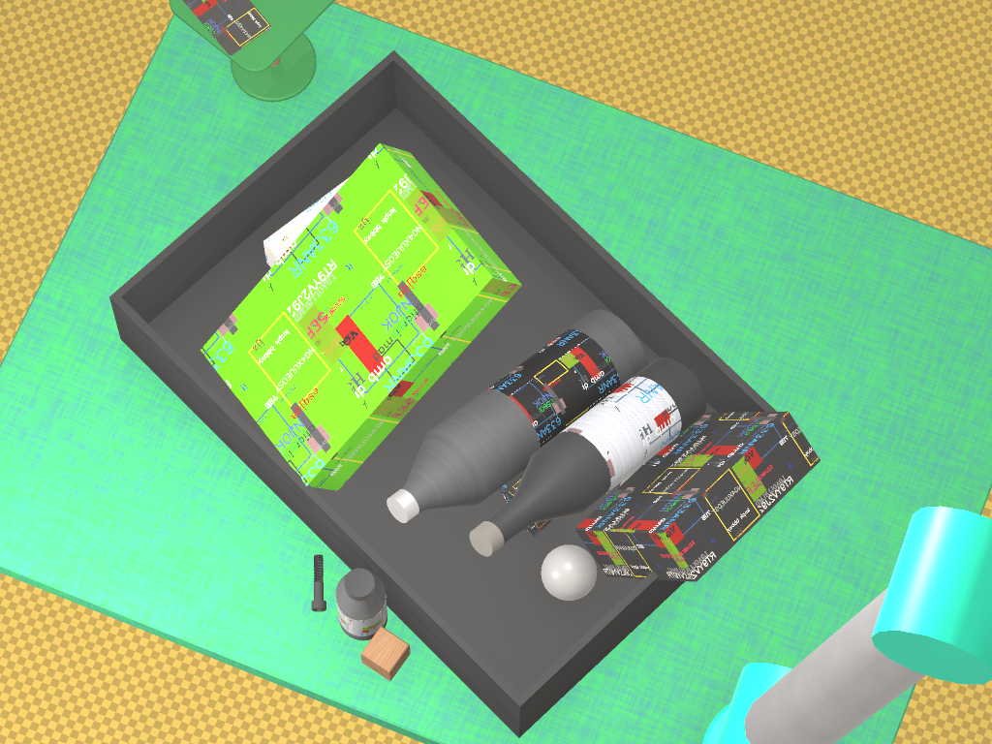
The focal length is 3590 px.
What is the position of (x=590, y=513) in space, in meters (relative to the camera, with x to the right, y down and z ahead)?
(0.097, 0.146, 3.700)

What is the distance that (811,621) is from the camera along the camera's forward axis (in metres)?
3.663

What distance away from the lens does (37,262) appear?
4503mm

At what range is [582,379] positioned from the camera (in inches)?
142.06

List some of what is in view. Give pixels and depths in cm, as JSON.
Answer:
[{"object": "block", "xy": [386, 653], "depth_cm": 361.3}, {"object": "box", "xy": [698, 496], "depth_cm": 350.8}]

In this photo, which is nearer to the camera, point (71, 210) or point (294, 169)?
point (294, 169)

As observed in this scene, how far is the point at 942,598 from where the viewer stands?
9.469ft

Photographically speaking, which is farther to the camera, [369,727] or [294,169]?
[369,727]

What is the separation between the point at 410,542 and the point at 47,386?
41.8cm

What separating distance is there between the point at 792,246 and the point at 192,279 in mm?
636

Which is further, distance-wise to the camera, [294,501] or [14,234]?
[14,234]

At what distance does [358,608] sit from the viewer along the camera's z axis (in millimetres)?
3569

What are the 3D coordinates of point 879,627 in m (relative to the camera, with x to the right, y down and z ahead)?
(0.311, 0.207, 2.914)

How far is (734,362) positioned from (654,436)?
0.216 m

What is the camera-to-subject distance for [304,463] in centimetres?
358.9

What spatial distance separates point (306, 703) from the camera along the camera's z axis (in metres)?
4.302

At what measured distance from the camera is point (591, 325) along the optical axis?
364.5 centimetres

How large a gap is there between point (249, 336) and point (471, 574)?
1.094ft
